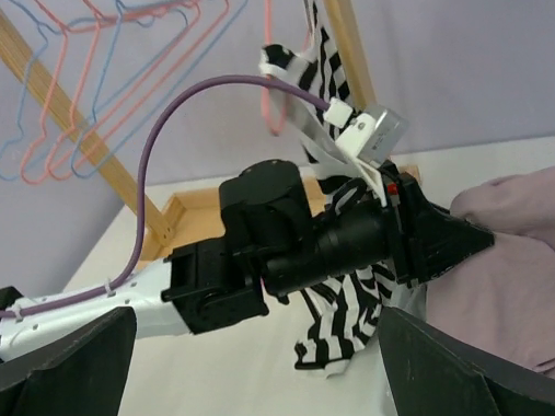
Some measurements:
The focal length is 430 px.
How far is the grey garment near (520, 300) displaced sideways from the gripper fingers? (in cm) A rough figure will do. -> Right 25cm
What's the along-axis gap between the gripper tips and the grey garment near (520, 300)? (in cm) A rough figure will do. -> 15cm
